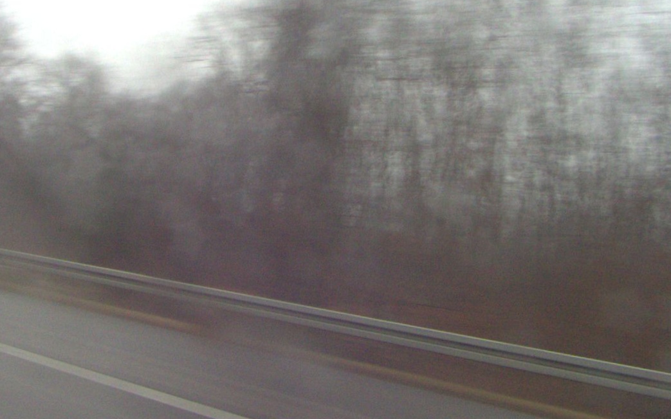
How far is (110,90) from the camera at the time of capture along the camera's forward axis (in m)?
23.9

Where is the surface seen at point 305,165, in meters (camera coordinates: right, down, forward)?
(-1.31, -1.78, 26.75)

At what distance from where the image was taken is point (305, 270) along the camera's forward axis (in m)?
25.4

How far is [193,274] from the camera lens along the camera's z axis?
25285 millimetres

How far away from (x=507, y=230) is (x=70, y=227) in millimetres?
18266

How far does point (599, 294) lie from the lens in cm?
1934

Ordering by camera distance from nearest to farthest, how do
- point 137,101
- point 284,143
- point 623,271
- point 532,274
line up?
1. point 623,271
2. point 532,274
3. point 137,101
4. point 284,143

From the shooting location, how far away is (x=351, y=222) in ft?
79.6

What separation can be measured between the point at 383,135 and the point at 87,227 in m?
13.1

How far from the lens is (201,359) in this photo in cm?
818

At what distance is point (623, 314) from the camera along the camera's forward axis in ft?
63.0

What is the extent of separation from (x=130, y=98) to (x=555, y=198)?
2980 centimetres

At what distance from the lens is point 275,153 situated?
1061 inches

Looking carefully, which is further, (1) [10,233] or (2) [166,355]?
(1) [10,233]

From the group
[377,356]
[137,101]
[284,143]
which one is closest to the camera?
[377,356]

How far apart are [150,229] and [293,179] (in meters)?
6.01

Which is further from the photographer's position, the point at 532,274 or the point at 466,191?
the point at 466,191

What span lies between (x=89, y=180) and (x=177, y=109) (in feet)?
17.0

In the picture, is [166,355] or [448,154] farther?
[448,154]

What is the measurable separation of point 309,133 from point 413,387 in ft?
57.5

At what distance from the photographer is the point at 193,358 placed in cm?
810

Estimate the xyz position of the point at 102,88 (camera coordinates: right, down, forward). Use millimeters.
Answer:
(-9043, -4557, 23876)

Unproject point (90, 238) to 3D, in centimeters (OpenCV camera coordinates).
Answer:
(-1088, 120, 2694)
